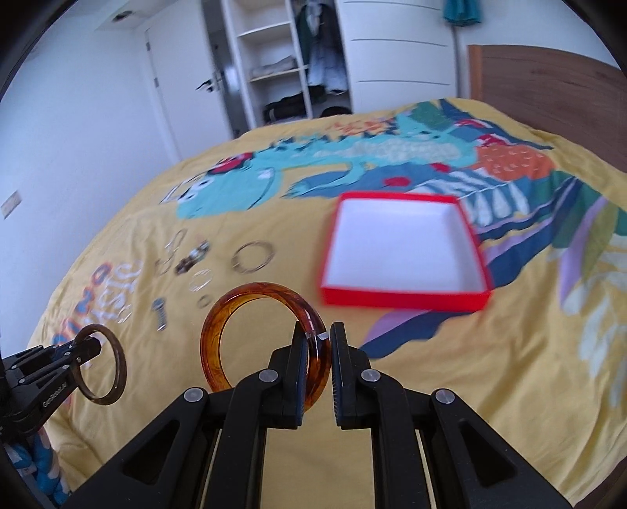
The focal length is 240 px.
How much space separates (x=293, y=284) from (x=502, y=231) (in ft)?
1.14

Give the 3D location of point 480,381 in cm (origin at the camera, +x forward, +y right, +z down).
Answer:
(18.6, 16.4, 11.6)

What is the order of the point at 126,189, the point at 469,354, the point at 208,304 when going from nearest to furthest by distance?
the point at 469,354, the point at 208,304, the point at 126,189

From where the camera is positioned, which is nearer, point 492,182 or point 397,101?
point 492,182

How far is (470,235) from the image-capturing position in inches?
11.61

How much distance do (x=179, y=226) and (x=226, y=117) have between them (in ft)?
5.04

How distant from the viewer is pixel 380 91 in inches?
46.68

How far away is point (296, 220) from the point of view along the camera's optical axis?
43.7 cm

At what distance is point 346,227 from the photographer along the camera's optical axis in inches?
15.62

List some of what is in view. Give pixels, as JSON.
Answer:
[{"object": "amber bangle", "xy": [220, 325]}]

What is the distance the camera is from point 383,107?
126.1 centimetres

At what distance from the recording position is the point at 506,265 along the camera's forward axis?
26.8cm

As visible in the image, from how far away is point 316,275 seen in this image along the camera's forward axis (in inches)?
13.07

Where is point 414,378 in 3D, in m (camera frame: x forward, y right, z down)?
(0.208, 0.094, 0.110)

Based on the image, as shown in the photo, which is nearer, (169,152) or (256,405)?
(256,405)

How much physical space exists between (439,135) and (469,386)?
0.83 metres

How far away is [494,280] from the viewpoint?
26.2cm

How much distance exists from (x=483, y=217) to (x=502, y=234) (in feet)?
0.20
